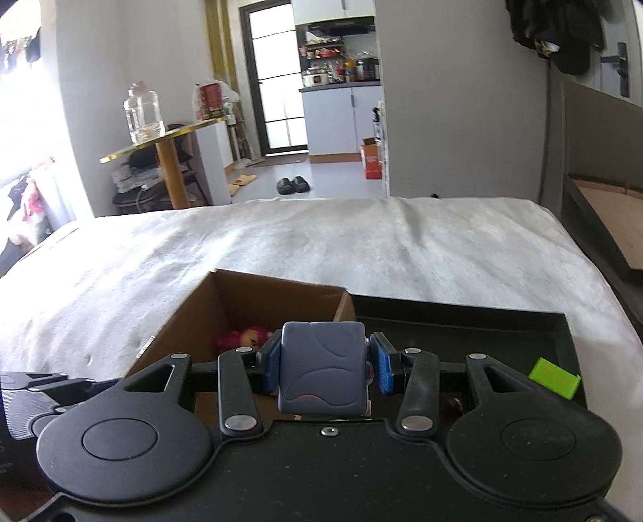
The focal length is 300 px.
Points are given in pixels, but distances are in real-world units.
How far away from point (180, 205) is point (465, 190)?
4.365ft

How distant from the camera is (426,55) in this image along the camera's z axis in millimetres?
1073

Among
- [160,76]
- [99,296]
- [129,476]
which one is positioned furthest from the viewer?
[160,76]

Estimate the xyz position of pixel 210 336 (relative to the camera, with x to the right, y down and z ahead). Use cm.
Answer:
(-12.1, 7.4, 28.0)

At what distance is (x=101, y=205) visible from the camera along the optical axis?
1263 mm

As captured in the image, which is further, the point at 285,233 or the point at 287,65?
the point at 287,65

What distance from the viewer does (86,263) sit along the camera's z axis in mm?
585

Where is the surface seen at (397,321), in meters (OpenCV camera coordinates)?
(0.076, 0.064, 0.326)

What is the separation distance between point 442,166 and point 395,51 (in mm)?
612

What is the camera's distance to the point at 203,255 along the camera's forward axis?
0.54 metres

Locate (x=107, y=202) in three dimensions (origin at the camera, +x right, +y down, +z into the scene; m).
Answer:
(-1.237, -0.338, 1.299)

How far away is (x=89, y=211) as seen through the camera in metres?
1.21

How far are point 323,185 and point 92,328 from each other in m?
1.87

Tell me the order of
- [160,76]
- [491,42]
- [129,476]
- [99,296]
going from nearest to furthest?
1. [129,476]
2. [99,296]
3. [491,42]
4. [160,76]

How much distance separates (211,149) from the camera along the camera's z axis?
1.64m

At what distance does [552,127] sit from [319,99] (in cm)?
184.8

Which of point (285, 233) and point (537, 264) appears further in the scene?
point (285, 233)

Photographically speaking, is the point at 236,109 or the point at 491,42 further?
the point at 236,109

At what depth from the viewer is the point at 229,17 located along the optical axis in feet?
7.20

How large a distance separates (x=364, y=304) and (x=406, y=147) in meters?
1.24

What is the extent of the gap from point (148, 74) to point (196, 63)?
0.32m

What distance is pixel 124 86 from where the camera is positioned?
1.24 metres

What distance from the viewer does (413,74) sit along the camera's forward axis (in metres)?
1.14
